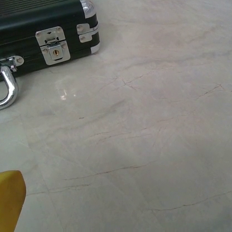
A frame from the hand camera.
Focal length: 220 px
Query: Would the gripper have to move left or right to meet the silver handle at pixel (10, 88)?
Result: It's left for the silver handle at pixel (10, 88).
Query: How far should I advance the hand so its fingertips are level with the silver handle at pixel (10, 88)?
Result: 12.4 cm forward.
